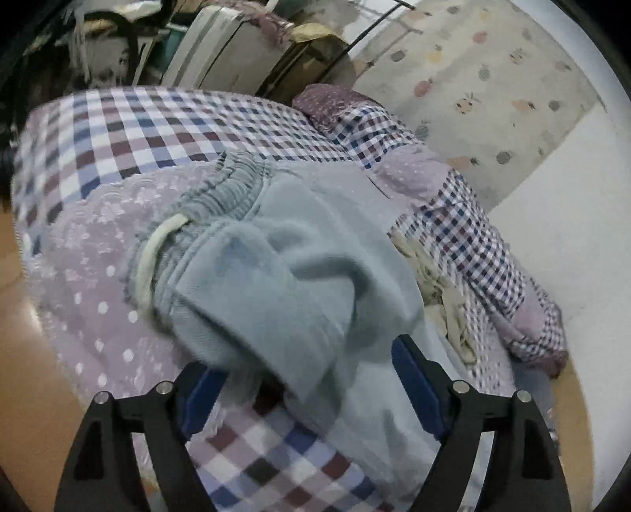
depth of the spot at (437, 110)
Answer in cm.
The depth is 95.8 cm.

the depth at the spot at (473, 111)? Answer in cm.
Looks like 86.1 cm.

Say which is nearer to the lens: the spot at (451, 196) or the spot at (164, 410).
Pretty sure it's the spot at (164, 410).

